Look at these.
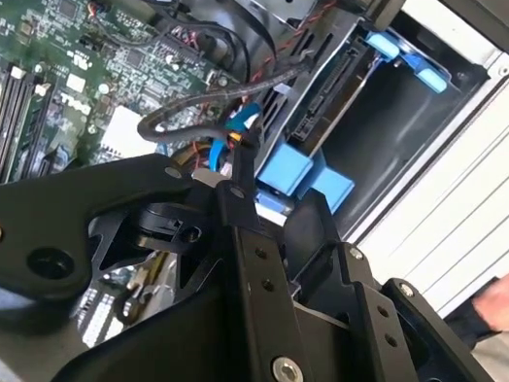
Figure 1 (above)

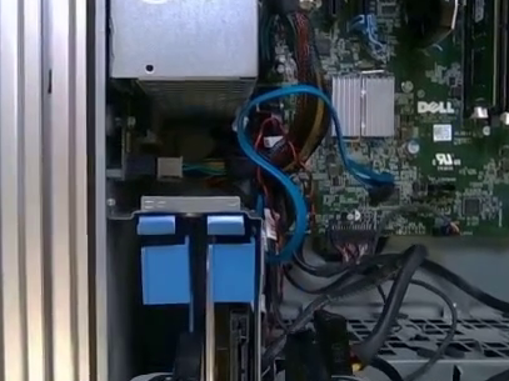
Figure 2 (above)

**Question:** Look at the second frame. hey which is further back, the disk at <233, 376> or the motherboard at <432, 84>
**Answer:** the motherboard

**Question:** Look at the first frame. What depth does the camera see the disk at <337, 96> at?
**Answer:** 8.1 inches

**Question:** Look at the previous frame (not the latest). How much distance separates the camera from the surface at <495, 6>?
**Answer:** 6.5 inches

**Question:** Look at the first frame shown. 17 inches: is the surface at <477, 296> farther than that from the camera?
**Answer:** yes

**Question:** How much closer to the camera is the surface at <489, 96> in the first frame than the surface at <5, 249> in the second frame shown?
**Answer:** 6.7 inches

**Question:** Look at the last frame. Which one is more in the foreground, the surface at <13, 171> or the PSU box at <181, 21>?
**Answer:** the PSU box at <181, 21>

